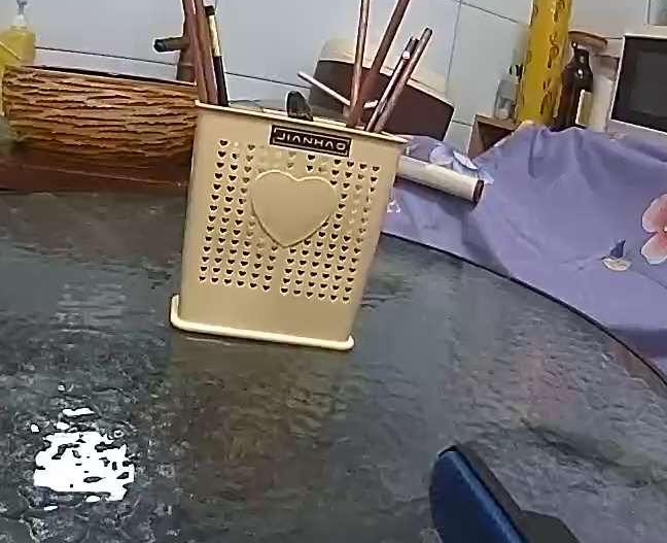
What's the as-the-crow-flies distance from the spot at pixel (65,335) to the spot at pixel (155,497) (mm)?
170 mm
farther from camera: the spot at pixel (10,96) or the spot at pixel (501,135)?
the spot at pixel (501,135)
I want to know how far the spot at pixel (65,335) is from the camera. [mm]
383 mm
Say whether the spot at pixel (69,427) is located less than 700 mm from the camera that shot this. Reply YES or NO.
YES
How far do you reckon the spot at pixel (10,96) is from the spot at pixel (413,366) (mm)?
811 mm
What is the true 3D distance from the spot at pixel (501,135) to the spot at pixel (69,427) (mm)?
1420 mm
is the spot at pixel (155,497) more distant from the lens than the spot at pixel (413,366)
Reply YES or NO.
NO
